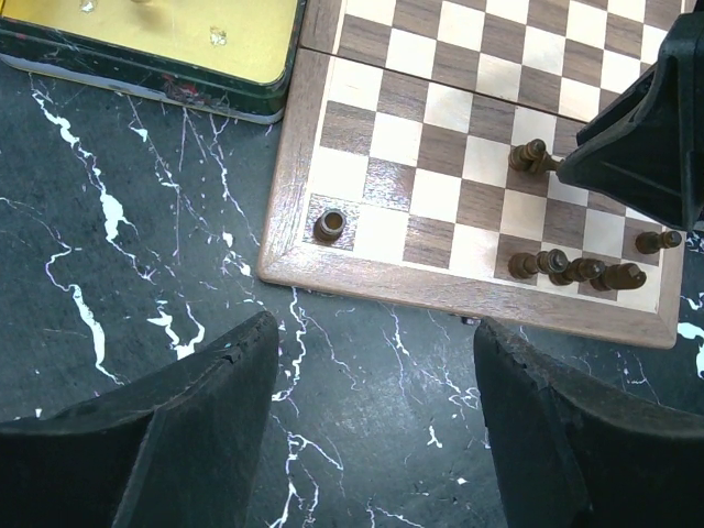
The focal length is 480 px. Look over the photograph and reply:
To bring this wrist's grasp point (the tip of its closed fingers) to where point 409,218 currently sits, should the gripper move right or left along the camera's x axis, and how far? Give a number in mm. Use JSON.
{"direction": "right", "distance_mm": 29}

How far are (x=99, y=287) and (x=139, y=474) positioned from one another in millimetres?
252

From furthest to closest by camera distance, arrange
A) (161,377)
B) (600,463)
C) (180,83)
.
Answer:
(180,83), (161,377), (600,463)

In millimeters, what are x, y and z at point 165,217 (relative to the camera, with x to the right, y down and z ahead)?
(-113, -28, 297)

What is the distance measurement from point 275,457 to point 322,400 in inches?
1.72

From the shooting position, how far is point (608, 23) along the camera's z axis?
1.082ft

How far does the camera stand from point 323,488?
0.296m

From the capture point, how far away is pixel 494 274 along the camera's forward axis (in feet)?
0.982

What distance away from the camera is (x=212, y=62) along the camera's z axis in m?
0.305

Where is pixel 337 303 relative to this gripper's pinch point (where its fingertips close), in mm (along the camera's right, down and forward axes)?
(-16, 6, 159)

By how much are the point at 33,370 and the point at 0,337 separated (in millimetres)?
26

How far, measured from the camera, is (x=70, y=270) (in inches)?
11.27

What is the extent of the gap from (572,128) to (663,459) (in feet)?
1.036

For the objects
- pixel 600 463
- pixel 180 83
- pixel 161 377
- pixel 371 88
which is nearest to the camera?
pixel 600 463

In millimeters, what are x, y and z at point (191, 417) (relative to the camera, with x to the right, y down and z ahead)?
(-27, 26, 83)

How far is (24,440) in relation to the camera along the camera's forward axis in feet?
0.150

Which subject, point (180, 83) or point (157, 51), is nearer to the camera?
point (180, 83)

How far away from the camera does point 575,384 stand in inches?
3.45

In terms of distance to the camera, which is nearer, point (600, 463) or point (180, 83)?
point (600, 463)

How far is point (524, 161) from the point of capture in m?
0.302

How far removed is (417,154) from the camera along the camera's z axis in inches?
11.74

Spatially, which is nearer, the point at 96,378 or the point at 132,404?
the point at 132,404

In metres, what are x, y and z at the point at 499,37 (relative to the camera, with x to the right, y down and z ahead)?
(0.100, -0.152, 0.315)

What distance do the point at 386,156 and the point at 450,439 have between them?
18.9 centimetres

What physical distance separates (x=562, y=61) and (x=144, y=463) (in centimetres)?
35.1

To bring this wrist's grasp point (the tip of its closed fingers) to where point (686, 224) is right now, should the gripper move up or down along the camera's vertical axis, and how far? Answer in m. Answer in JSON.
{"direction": "up", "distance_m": 0.038}

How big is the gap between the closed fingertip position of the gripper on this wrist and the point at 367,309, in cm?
16.1
